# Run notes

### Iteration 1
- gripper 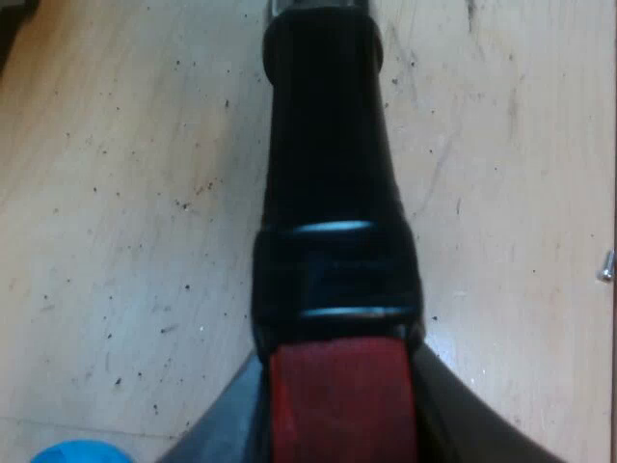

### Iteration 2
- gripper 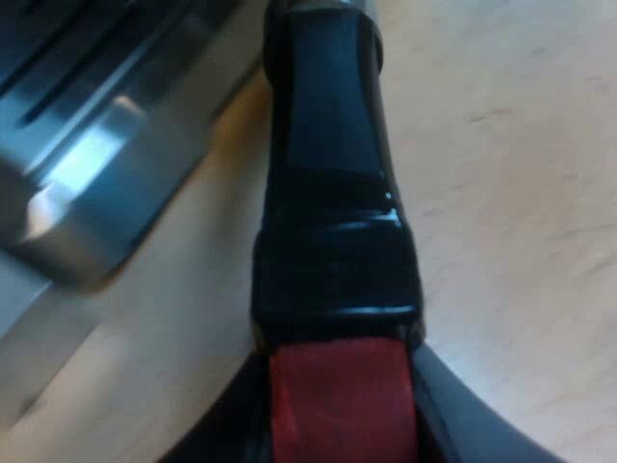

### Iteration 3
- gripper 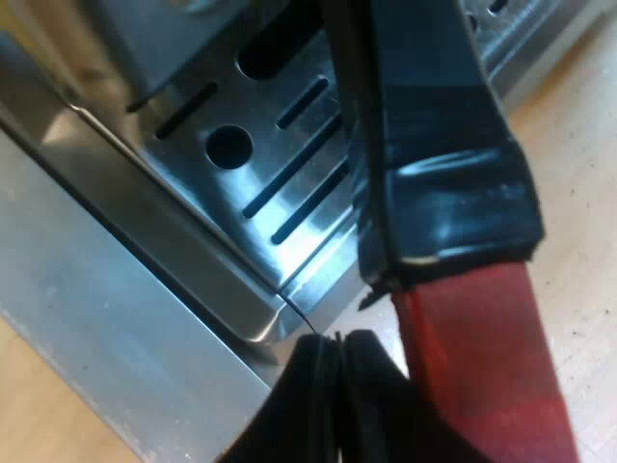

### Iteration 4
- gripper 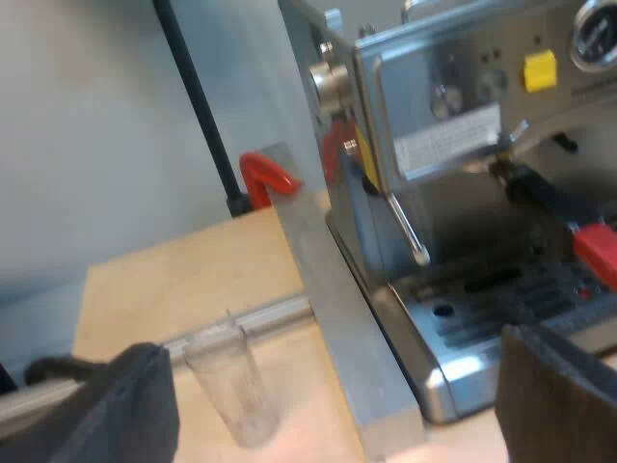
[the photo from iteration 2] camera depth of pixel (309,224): 9 centimetres
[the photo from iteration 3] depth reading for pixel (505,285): 9 centimetres
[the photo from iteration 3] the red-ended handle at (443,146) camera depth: 9 centimetres
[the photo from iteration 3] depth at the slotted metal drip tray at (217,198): 23 centimetres
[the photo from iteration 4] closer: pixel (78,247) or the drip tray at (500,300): the drip tray at (500,300)
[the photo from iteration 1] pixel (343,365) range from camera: 8 centimetres
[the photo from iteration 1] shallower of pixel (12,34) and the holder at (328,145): the holder at (328,145)
